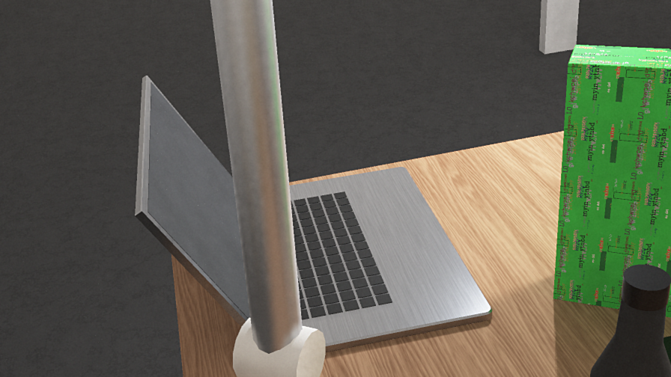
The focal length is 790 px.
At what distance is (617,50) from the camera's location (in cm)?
76.3

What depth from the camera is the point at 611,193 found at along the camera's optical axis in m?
0.793

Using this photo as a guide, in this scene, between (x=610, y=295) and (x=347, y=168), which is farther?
(x=347, y=168)

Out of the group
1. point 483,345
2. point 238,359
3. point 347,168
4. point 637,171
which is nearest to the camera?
point 238,359

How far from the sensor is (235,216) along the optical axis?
0.999m

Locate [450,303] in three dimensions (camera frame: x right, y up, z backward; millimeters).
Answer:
(127, -127, -871)

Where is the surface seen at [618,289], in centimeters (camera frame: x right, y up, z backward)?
(30.3, -10.9, -84.4)

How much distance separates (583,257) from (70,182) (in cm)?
209.7

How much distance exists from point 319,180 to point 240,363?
1.665 ft

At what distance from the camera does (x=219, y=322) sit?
2.935 feet

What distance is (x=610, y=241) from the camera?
32.27 inches

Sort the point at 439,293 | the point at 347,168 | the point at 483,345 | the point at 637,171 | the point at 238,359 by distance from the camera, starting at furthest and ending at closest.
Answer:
1. the point at 347,168
2. the point at 439,293
3. the point at 483,345
4. the point at 637,171
5. the point at 238,359

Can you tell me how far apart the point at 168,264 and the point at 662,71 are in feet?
5.323

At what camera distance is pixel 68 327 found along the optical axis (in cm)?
191.9

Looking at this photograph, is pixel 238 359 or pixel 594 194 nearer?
pixel 238 359

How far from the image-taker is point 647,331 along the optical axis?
0.532m

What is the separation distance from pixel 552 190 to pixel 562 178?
291mm

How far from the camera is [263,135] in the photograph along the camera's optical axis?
0.569 meters

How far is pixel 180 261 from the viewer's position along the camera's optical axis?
2.447 feet

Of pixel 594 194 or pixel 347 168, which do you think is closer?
pixel 594 194

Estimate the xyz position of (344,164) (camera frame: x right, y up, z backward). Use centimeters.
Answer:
(3.0, 7.9, -254.4)

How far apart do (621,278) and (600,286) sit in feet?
0.080

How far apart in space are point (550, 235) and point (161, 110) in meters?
0.513
